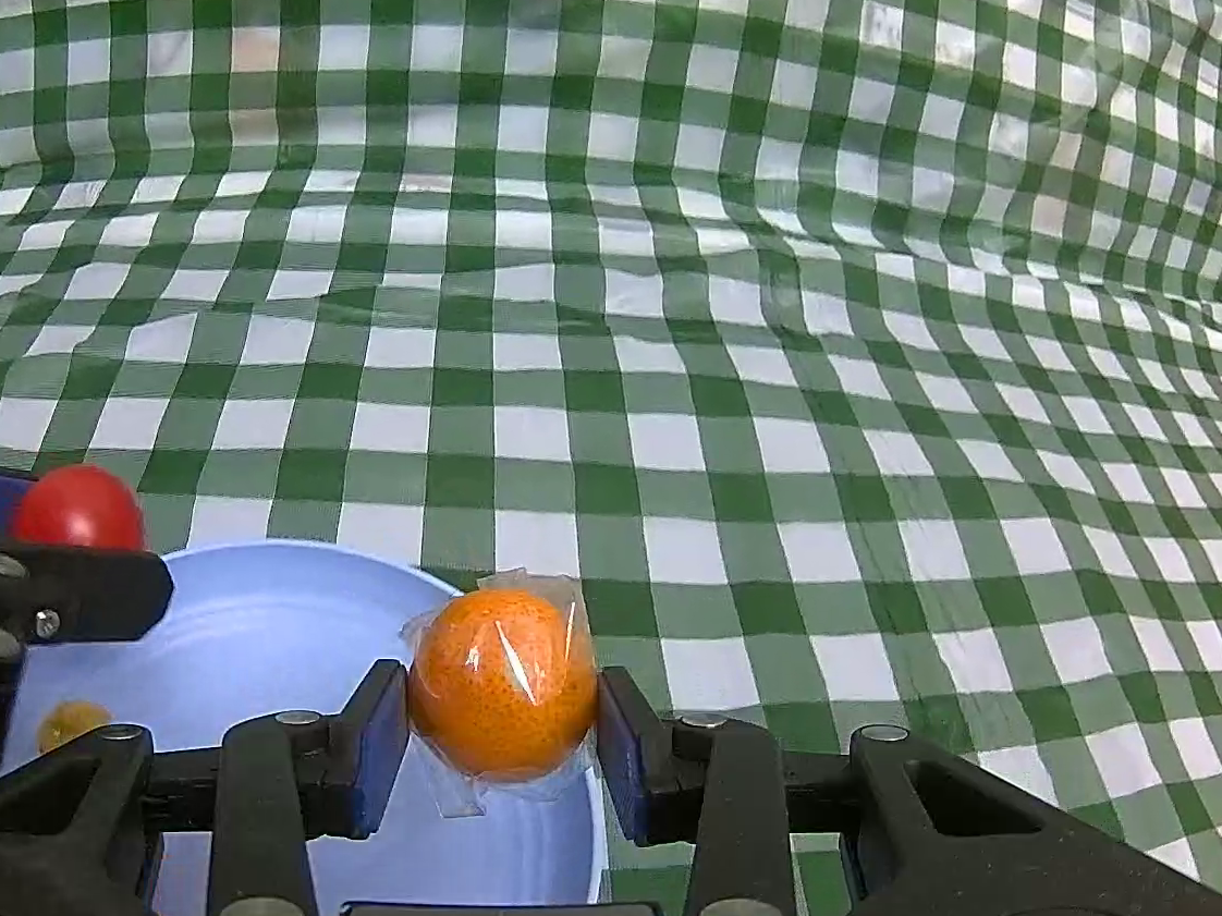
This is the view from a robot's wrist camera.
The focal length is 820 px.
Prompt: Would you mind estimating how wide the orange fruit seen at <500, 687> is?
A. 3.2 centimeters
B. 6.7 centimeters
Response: A. 3.2 centimeters

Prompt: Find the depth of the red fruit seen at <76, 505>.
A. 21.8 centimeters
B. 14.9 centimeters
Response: B. 14.9 centimeters

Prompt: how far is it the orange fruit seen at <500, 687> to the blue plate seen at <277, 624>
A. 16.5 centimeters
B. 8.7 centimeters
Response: A. 16.5 centimeters

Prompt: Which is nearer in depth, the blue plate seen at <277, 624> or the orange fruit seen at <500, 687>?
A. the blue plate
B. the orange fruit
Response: B. the orange fruit

